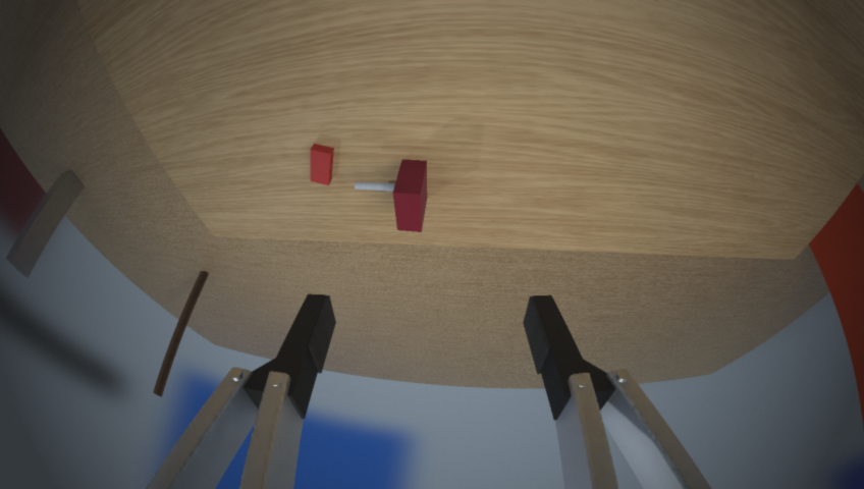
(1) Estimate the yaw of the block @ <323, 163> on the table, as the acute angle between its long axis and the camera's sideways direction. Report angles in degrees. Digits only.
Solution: 74
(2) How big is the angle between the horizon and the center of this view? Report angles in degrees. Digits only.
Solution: 37
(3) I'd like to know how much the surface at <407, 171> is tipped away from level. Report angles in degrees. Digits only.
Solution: 90
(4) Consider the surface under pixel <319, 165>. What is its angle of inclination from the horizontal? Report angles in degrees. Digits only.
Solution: 0
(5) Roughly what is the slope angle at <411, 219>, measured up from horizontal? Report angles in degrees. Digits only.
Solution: 0
